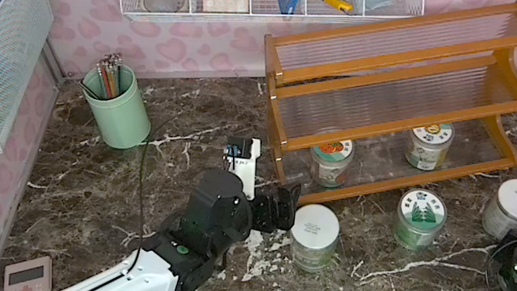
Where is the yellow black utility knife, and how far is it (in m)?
(336, 1), 0.965 m
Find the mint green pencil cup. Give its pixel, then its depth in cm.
(122, 120), 103.5 cm
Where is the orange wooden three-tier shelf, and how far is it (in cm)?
(386, 104), 113.7 cm
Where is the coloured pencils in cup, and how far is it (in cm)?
(109, 70), 100.3 cm
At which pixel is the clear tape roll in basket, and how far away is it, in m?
(156, 0), 0.983 m
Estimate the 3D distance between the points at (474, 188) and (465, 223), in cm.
8.7
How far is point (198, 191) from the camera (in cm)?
63.6
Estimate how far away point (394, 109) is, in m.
1.124
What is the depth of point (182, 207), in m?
1.002
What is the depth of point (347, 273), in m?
0.915
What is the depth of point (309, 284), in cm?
90.4
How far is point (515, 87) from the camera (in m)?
0.989
